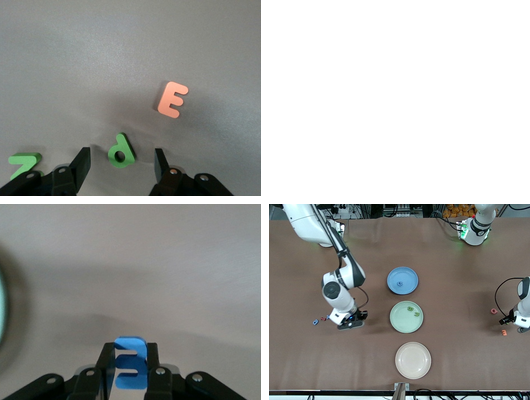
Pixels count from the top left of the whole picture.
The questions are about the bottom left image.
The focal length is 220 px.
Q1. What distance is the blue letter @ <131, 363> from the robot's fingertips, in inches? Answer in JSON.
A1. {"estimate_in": 0.7}

